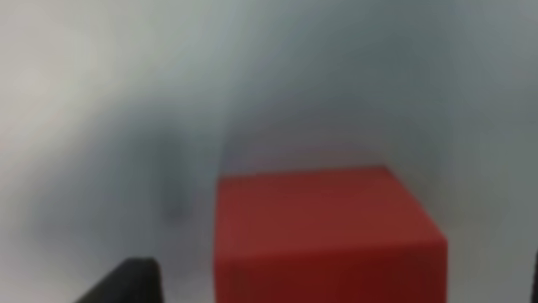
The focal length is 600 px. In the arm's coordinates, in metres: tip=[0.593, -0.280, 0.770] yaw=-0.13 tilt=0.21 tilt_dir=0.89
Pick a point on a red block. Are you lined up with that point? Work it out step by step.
Red block: pixel (332, 257)
Spot straight below the gripper: (341, 285)
Error right in the image ~ -0.004 m
Error up in the image ~ 0.016 m
Image right, in the arm's axes = (cos(yaw), sin(yaw)) = (cos(-0.13), sin(-0.13)) = (0.992, -0.130)
Image up, in the arm's axes = (-sin(yaw), cos(yaw)) = (0.130, 0.992)
Move = error right * image right + error up * image up = -0.004 * (0.992, -0.130) + 0.016 * (0.130, 0.992) = (-0.002, 0.016) m
Goal = tip + move = (0.593, -0.280) + (-0.002, 0.016) = (0.591, -0.264) m
Distance to move = sqrt((-0.002)**2 + 0.016**2) = 0.016 m
Lined up (within 0.02 m)? 0.016 < 0.02, so yes
